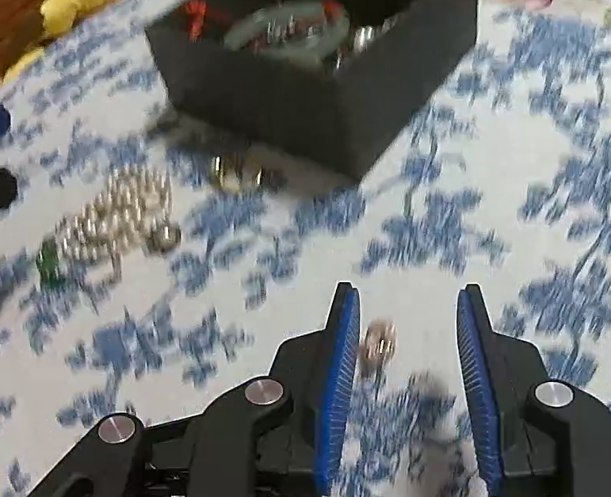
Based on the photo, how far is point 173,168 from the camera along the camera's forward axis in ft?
0.79

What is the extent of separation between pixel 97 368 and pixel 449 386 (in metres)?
0.13

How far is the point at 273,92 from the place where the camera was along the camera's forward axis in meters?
0.19

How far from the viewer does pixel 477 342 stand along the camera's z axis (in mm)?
95

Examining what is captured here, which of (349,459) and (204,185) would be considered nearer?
(349,459)

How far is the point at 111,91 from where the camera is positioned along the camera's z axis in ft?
1.01

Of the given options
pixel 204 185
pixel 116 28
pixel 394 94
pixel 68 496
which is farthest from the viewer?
pixel 116 28

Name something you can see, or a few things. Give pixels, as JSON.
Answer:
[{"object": "small gold ring", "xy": [380, 344]}]

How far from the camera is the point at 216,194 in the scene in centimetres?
22.1

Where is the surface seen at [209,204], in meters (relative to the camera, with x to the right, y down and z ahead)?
(-0.044, -0.019, 0.218)

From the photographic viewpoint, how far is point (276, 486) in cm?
6.9

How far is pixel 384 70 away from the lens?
18.3cm

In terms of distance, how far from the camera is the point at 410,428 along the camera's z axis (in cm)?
14.0

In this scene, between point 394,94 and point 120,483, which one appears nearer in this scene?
point 120,483

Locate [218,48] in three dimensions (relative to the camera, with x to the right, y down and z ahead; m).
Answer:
(-0.039, -0.082, 0.192)

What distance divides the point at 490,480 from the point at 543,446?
1.0 centimetres

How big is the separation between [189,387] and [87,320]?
2.41 inches

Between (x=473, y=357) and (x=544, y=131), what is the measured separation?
0.15 meters
